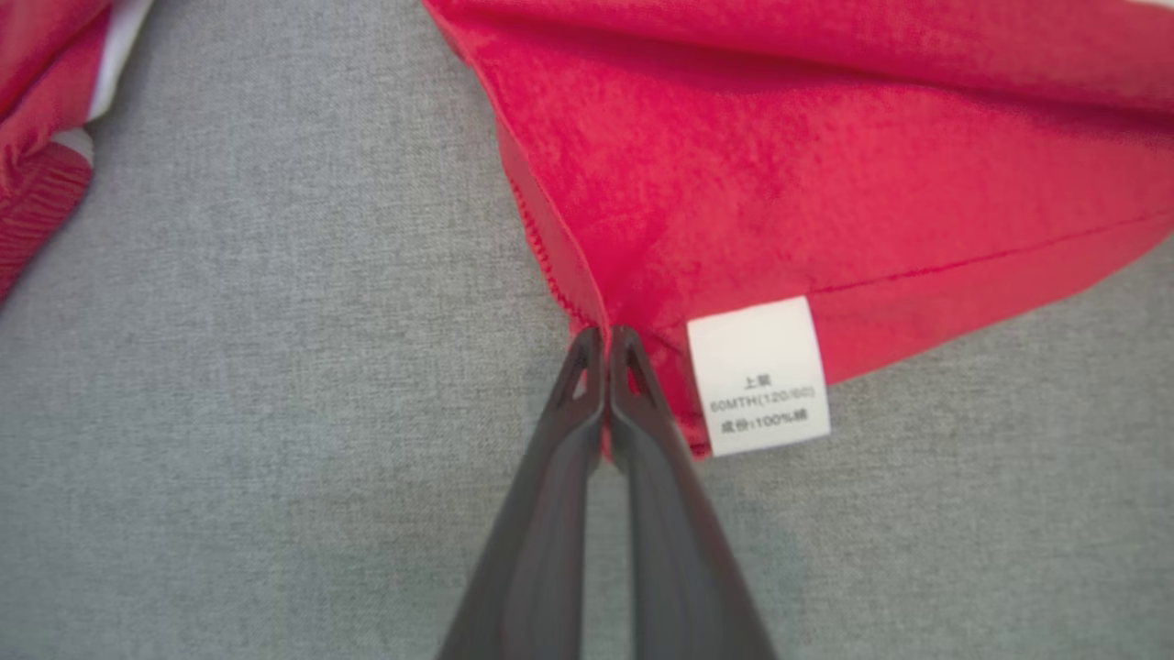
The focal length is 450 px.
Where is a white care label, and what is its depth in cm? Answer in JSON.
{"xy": [752, 345], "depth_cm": 9.6}
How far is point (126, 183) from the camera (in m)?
0.137
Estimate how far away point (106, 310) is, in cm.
13.5
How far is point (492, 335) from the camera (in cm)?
12.2
